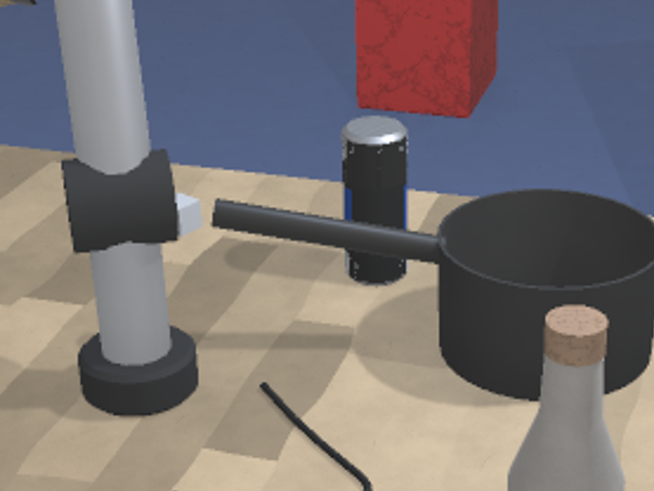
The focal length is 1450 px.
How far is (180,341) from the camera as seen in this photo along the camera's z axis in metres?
1.073

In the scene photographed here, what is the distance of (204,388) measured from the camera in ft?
3.541

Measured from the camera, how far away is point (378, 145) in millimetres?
1154

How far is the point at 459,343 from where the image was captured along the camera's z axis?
1.069 metres

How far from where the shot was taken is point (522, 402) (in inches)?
41.23

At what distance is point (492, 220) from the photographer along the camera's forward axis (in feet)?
3.781

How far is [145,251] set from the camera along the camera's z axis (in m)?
1.011

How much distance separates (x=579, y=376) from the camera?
0.686 m

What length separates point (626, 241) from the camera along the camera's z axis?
1.129m
